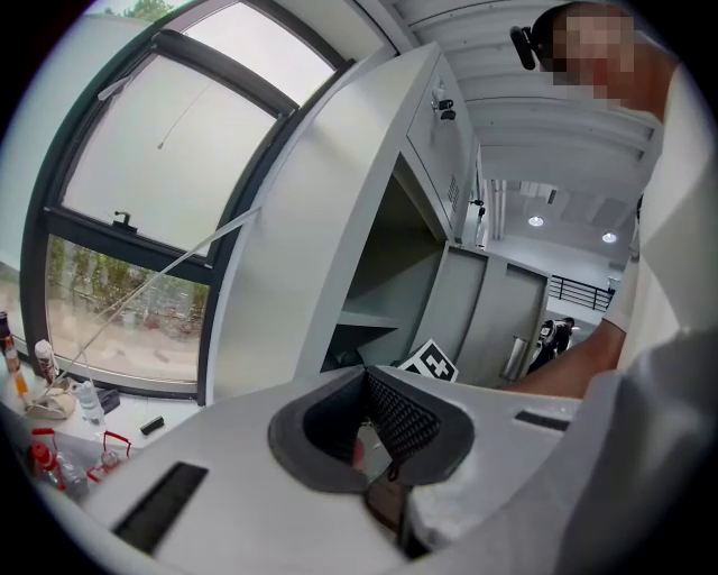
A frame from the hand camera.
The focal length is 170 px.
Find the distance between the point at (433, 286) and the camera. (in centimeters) 34.8
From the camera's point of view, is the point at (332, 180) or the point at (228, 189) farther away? point at (228, 189)
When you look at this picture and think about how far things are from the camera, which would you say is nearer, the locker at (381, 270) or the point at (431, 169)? point at (431, 169)
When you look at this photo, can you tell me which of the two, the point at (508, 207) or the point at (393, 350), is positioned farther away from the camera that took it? point at (508, 207)
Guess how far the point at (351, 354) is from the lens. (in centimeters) 46.1
